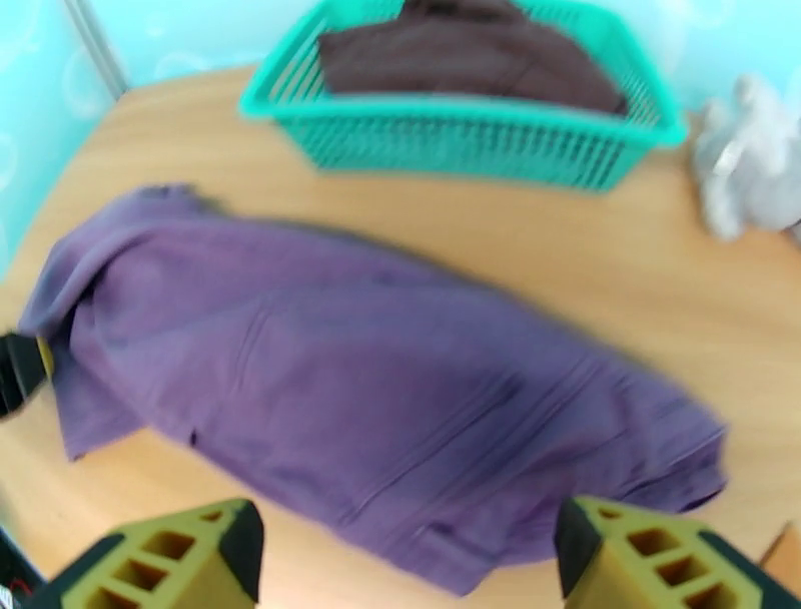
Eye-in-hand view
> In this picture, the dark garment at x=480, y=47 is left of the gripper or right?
Right
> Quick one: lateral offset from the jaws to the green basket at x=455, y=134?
Right: 3.0 centimetres
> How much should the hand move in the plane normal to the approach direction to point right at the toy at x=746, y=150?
Right: 28.4 centimetres; up: 9.9 centimetres
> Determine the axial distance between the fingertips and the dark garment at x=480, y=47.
About 28.7 centimetres
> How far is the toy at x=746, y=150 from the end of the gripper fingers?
About 37.3 centimetres
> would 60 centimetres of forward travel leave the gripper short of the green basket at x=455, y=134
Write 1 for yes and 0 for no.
0
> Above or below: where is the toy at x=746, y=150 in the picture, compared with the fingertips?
Above
